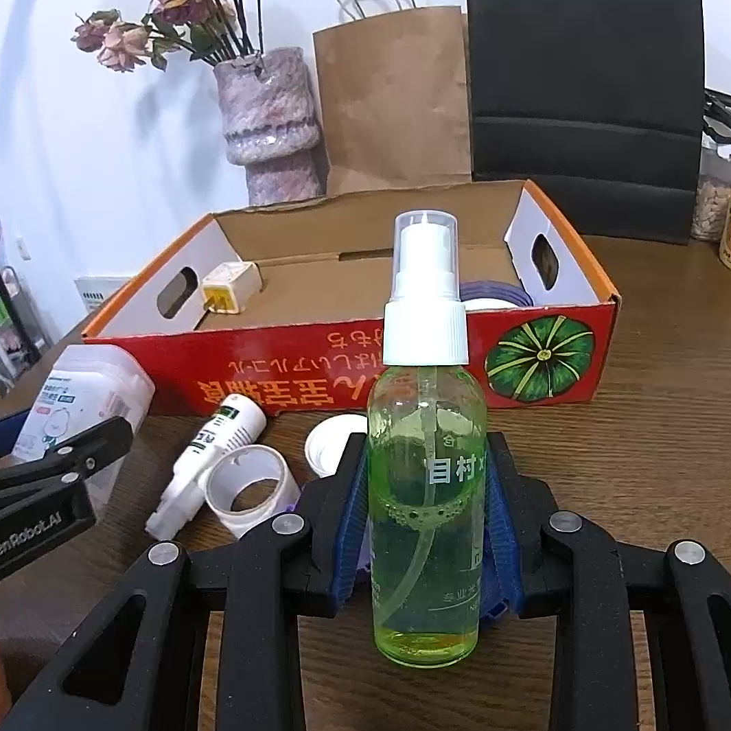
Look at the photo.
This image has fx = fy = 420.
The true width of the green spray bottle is 29 millimetres.
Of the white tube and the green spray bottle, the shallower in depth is the green spray bottle.
